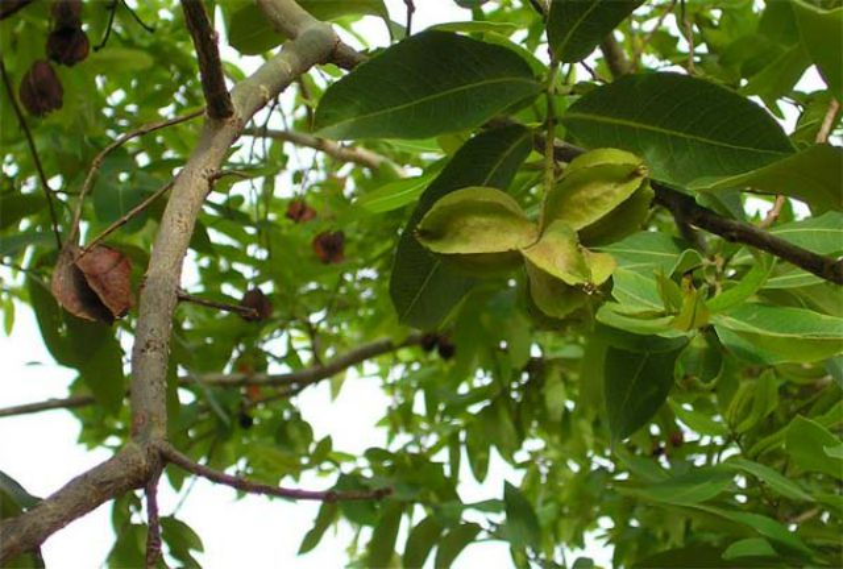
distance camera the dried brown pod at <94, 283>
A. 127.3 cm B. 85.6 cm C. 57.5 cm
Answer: B
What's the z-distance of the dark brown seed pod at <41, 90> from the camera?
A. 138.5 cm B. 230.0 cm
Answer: A
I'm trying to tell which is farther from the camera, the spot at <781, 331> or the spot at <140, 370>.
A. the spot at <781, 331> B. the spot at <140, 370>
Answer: A
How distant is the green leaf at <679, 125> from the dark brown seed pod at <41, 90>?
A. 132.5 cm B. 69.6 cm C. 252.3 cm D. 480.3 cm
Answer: B
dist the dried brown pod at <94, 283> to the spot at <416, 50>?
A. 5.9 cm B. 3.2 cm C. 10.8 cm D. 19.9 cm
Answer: D
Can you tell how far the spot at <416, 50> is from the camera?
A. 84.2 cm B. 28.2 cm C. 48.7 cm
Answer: A
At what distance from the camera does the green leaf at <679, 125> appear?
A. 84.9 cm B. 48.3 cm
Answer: A
